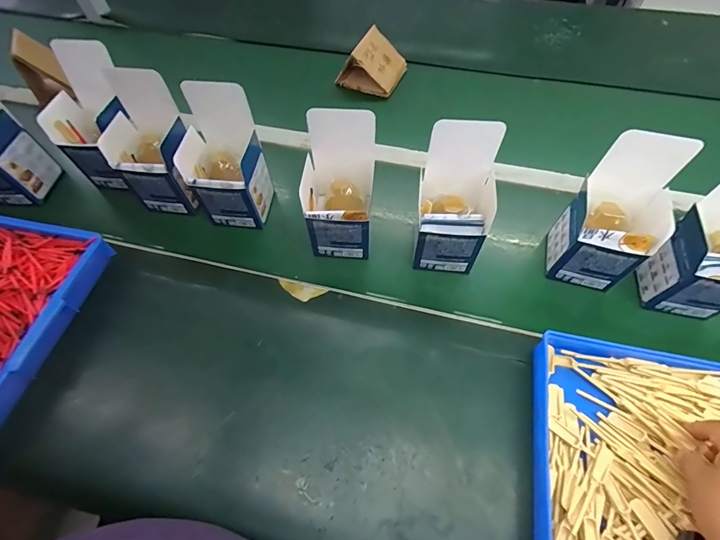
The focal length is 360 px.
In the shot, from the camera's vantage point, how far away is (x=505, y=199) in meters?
0.605

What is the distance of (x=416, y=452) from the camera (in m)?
0.393

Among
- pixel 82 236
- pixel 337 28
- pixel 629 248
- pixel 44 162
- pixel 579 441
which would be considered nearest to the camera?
pixel 579 441

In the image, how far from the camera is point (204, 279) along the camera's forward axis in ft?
1.690

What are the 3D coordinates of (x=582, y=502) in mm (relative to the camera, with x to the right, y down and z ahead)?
(210, 220, 339)

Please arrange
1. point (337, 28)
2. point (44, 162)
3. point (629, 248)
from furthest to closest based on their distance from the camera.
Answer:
point (337, 28) → point (44, 162) → point (629, 248)

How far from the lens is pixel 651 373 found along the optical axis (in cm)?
40.4

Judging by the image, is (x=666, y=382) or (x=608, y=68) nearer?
(x=666, y=382)

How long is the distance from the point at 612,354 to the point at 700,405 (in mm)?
88

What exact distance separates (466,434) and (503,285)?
0.231m

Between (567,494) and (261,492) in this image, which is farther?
(261,492)

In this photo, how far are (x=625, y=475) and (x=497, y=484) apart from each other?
0.124 m

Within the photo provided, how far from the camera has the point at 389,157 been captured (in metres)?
0.597

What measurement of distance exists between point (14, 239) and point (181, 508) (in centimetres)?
40.9

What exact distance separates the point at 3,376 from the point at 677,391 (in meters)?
0.734

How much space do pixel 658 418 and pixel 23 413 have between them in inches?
27.36

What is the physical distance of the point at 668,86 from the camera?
68.5cm

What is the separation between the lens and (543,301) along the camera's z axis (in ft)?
1.717

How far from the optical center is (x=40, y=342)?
42.3 centimetres

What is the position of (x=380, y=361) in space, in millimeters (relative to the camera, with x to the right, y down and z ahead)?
(26, 112, 441)

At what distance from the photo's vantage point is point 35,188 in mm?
546

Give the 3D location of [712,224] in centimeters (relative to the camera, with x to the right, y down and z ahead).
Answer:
(40.7, -5.3, 41.4)

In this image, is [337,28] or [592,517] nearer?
[592,517]
